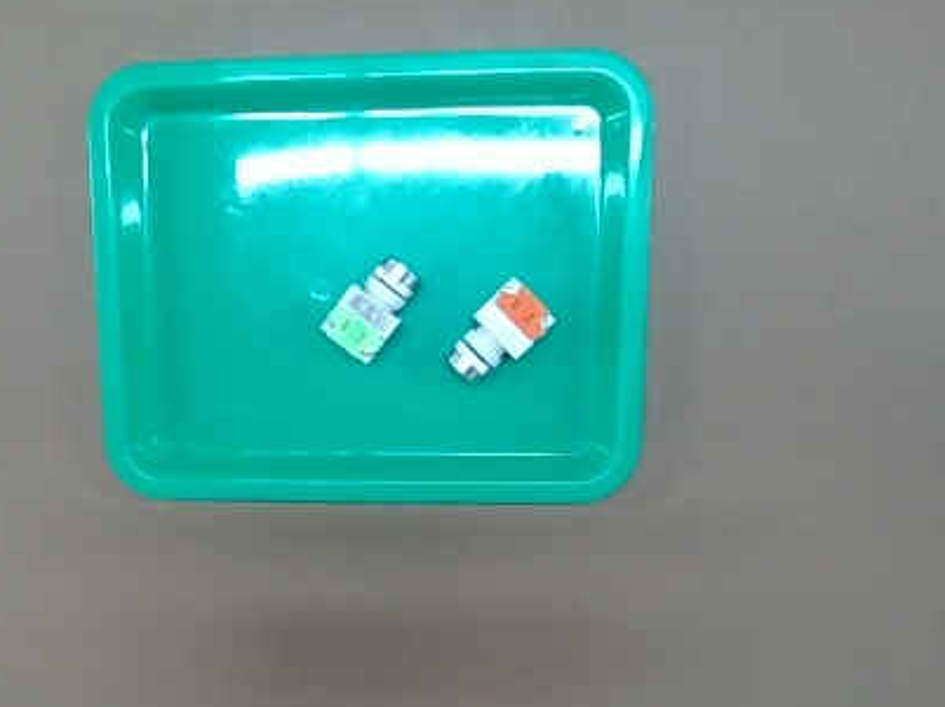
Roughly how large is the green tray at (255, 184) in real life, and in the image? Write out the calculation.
True size ~ 32.9 cm
Edges: (97, 275), (647, 275)
Size in pixels = 647 - 97 = 550 px
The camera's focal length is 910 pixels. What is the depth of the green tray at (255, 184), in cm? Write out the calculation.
Distance = focal length * true size / size in pixels = 910 * 32.9 / 550 = 54.4 cm
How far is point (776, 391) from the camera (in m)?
0.559
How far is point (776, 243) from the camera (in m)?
0.544
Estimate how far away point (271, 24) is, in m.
0.548
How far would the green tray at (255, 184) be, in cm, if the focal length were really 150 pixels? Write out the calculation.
Distance = focal length * true size / size in pixels = 150 * 32.9 / 550 = 9.0 cm
